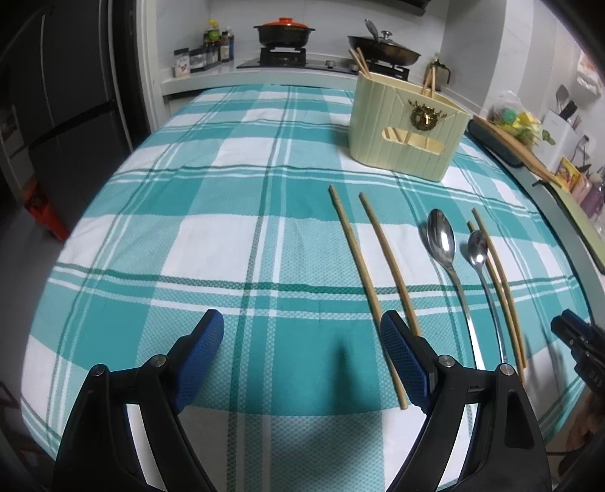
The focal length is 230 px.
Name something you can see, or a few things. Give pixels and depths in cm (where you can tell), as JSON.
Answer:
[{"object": "large spoon", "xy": [442, 242], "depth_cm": 20.7}, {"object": "teal checked tablecloth", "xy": [226, 235], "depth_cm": 20.9}, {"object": "dark fridge", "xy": [64, 94]}, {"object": "red-lidded pot", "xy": [284, 32]}, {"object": "pan", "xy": [384, 51]}, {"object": "smaller spoon", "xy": [478, 249], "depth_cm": 20.4}]

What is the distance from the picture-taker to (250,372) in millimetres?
136

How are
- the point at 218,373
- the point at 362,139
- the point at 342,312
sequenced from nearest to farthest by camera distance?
the point at 218,373
the point at 342,312
the point at 362,139

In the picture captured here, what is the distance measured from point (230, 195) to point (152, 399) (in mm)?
223

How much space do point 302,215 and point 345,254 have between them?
5.9 centimetres

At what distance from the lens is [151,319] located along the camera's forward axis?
0.15 meters

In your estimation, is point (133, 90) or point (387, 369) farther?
point (133, 90)

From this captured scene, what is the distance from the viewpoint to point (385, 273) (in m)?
0.20

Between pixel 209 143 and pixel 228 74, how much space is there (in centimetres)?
44.2

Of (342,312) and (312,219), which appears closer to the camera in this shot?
(342,312)

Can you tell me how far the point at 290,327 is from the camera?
6.30 inches

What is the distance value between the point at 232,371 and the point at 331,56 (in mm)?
1351

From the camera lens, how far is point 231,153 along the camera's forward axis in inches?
11.95

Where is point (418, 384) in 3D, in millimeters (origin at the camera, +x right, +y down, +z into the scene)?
(44, 50, 68)

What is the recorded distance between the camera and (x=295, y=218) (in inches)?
8.99

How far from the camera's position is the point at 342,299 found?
177 millimetres

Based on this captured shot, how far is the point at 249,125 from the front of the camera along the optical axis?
0.38 m

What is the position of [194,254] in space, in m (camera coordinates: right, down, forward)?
(-0.094, 0.004, 0.192)
